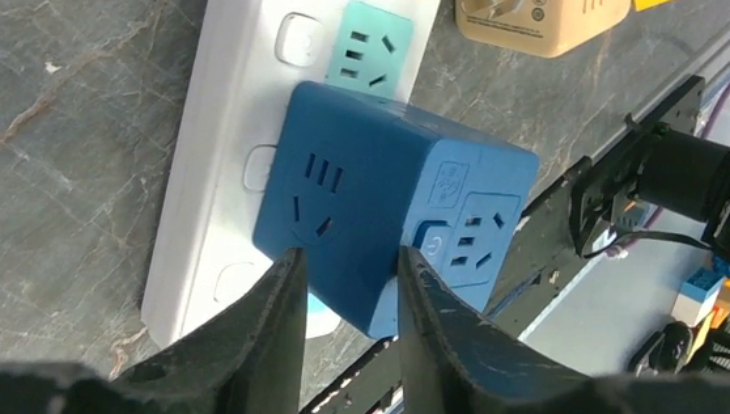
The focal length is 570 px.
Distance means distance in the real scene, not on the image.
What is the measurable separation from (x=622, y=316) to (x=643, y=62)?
32.6 centimetres

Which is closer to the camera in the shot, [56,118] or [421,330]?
[421,330]

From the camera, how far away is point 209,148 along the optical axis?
0.171 m

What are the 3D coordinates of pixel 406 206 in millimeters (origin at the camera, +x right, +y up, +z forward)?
(10, 0, 146)

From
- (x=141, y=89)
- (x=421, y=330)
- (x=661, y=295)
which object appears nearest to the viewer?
(x=421, y=330)

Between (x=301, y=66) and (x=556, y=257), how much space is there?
0.330m

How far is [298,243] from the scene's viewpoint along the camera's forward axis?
173 mm

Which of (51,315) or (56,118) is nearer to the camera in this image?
(56,118)

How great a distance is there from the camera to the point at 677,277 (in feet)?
2.458

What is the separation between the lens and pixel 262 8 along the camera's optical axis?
158 mm

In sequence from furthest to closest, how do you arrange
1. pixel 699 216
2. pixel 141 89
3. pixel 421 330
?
pixel 699 216, pixel 141 89, pixel 421 330

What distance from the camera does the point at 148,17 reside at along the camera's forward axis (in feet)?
0.549

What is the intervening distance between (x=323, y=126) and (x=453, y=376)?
0.358ft

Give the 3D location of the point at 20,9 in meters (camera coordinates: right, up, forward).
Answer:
(-0.091, 0.052, 0.145)

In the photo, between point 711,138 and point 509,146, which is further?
point 711,138

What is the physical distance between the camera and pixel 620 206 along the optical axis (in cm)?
47.2

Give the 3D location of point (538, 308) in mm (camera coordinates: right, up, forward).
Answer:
(139, -81, 459)

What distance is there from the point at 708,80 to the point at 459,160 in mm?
505

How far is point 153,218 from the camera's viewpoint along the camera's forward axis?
0.644 ft

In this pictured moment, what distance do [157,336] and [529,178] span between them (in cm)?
13.5

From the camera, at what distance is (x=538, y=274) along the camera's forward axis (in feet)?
1.413

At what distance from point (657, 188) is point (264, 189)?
0.374 m

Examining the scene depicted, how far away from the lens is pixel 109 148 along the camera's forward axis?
0.577 feet
